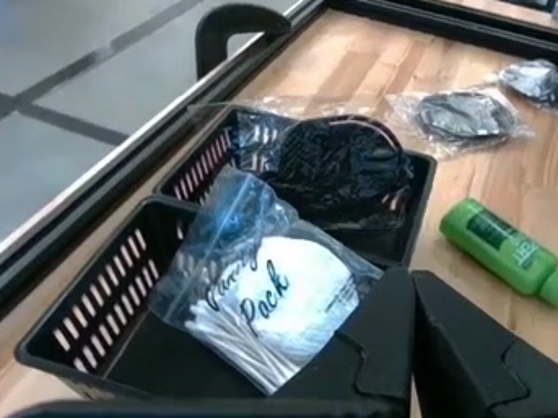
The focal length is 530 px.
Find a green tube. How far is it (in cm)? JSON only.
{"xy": [510, 254], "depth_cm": 36.2}
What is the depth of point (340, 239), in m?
0.376
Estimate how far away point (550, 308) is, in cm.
36.1
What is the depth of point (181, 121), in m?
0.434
